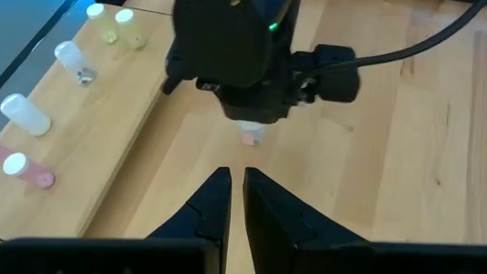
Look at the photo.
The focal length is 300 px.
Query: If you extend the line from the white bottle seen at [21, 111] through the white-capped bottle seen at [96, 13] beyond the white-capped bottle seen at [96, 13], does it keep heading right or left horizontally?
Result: right
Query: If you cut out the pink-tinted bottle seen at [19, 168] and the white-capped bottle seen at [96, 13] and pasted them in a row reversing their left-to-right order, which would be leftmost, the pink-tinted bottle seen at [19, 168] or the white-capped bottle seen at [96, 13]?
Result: the white-capped bottle
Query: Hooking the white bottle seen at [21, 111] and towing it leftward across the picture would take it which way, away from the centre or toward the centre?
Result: away from the centre
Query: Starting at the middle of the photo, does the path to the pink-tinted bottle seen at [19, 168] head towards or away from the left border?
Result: towards
